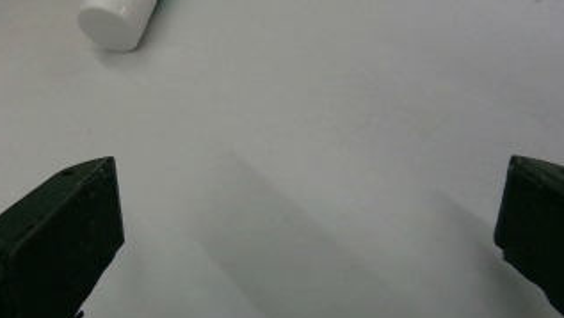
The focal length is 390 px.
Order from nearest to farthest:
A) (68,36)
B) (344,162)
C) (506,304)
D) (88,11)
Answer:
(506,304) < (344,162) < (88,11) < (68,36)

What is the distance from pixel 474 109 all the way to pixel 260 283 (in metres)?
0.089

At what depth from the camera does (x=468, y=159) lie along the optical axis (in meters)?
0.121

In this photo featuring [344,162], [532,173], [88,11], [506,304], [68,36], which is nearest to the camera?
[532,173]

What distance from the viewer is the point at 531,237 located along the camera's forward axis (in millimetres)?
78

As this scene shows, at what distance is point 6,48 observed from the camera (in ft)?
0.598

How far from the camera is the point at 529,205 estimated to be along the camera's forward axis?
0.077 meters

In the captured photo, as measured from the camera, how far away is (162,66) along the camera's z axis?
16.0 cm

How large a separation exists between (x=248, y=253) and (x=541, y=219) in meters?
0.075

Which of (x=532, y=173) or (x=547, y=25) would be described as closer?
(x=532, y=173)

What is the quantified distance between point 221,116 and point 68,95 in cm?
7.2

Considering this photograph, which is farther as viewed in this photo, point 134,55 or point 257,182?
point 134,55

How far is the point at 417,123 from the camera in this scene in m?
0.130

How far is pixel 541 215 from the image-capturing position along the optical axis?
0.246 feet

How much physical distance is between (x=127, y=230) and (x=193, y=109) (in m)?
0.050

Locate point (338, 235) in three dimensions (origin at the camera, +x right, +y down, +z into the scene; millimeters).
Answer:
(17, 23, 116)

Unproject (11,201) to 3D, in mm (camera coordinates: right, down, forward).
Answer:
(-99, 16, 138)

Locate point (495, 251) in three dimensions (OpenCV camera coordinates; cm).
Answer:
(5.8, 2.5, 10.8)

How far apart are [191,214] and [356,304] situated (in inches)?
2.27

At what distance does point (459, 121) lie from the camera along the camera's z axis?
0.128 metres

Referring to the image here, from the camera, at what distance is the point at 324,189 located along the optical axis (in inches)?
4.86

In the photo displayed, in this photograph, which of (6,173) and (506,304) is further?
(6,173)

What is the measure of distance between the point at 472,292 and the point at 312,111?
7.4cm
